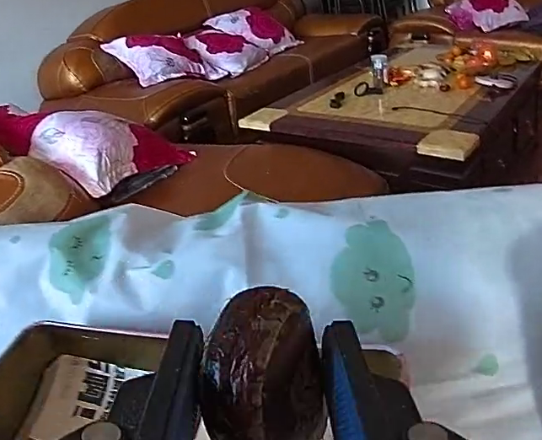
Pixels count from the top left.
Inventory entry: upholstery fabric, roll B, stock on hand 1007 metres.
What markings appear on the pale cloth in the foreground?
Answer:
Green cartoon shapes with faces
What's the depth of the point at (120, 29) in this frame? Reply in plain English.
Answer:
That's 2585 millimetres.
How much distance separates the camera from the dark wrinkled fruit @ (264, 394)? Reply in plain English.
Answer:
It's about 99 millimetres away.
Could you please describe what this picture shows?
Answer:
A gripper holds a dark, glossy, rounded object above a tray on a pale cloth, with leather sofas, cushions and a low table holding various items in the background.
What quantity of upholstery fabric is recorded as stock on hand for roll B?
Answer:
The recorded stock on hand for roll B is 1007 metres.
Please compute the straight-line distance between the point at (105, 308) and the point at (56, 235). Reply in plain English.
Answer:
Looks like 68 millimetres.
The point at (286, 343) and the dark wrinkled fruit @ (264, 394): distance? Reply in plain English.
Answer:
It's about 12 millimetres.
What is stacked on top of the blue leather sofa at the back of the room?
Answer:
The sofa is brown; cushions rest on it.
